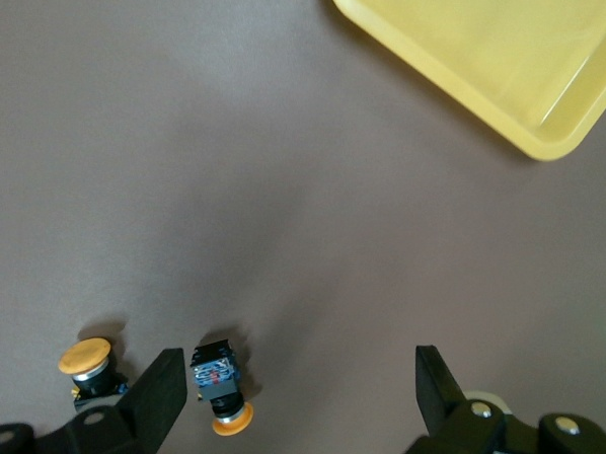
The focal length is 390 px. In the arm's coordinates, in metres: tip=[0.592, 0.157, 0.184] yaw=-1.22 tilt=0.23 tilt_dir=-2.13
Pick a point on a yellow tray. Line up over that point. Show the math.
Yellow tray: at (507, 49)
Where the gripper would land: (280, 218)
Error right in the image ≈ 0.199 m
Error up in the image ≈ 0.139 m
Image right, in the arm's axes = (cos(yaw), sin(yaw)) = (cos(-1.22), sin(-1.22)) = (0.344, -0.939)
Image up, in the arm's axes = (-sin(yaw), cos(yaw)) = (0.939, 0.344)
Move = error right * image right + error up * image up = 0.199 * (0.344, -0.939) + 0.139 * (0.939, 0.344) = (0.199, -0.139) m
Target = tip + move = (0.592, 0.157) + (0.199, -0.139) = (0.791, 0.018) m
Length of the move = sqrt(0.199^2 + (-0.139)^2) = 0.243 m
Lined up already (within 0.02 m)? 0.243 >= 0.02, so no
